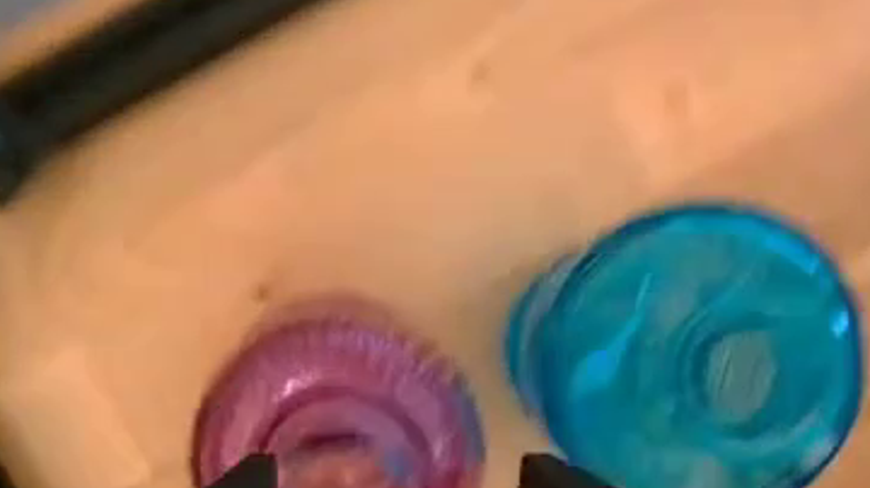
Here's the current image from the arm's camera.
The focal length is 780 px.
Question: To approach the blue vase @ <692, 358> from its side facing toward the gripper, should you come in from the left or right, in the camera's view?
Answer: left

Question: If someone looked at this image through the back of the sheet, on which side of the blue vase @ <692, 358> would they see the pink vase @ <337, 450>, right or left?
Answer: right

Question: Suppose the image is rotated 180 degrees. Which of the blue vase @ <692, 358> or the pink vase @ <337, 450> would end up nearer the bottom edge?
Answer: the blue vase

